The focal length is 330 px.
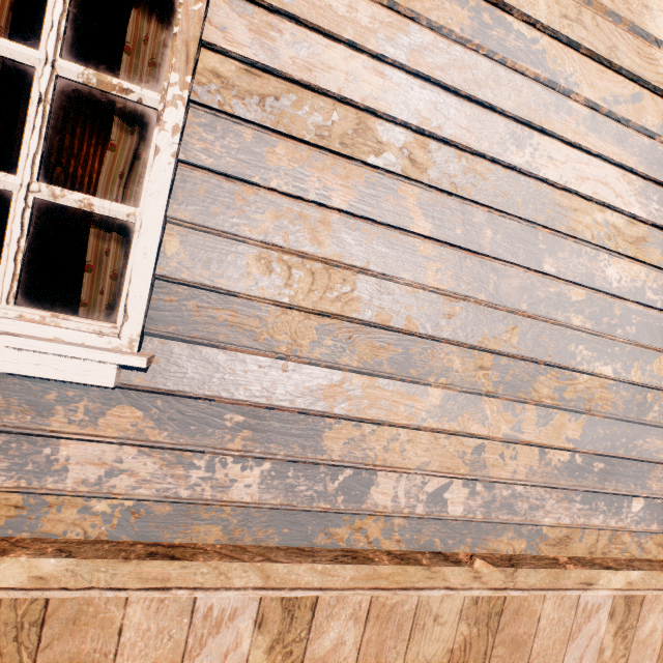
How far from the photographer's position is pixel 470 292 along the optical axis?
1.55 m

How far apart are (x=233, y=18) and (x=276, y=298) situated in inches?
40.7

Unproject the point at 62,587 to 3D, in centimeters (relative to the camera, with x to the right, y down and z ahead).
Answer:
(-94, 89, 116)

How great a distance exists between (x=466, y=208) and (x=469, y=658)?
247cm

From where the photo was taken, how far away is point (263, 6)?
1237 millimetres

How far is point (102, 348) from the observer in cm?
115

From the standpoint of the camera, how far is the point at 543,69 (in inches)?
60.4

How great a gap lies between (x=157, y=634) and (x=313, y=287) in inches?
65.8

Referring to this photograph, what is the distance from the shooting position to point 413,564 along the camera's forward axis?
151 centimetres

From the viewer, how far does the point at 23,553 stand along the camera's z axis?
3.72ft

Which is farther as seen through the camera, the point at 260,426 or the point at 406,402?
the point at 406,402

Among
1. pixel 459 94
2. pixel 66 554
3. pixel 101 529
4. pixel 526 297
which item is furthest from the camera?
pixel 526 297

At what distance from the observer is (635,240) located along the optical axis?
69.7 inches

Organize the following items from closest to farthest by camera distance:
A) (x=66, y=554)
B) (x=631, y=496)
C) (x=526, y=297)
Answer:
(x=66, y=554)
(x=526, y=297)
(x=631, y=496)

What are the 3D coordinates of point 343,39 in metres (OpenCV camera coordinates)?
(0.05, -1.15, 1.31)

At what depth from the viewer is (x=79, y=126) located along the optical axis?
183 inches

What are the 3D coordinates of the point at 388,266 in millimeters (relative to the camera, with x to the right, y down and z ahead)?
(250, -282, 1441)

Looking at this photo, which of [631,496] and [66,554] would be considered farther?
[631,496]

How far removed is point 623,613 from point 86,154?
7696 millimetres

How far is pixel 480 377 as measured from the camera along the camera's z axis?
1.61 meters

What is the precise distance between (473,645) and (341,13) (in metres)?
3.20

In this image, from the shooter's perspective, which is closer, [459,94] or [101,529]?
[101,529]

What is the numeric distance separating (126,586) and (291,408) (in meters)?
0.86
